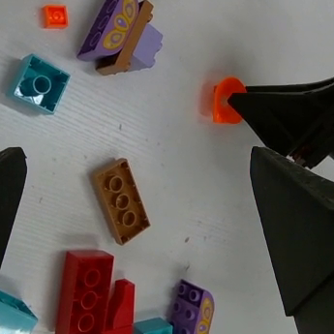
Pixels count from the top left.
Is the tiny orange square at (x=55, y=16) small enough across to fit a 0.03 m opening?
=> yes
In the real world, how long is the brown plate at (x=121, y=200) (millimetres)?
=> 68 mm
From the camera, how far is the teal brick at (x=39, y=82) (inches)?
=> 10.5 in
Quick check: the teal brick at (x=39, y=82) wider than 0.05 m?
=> no
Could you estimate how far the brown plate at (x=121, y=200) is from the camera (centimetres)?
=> 31.5 cm
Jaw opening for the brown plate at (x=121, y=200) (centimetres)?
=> 3.4 cm
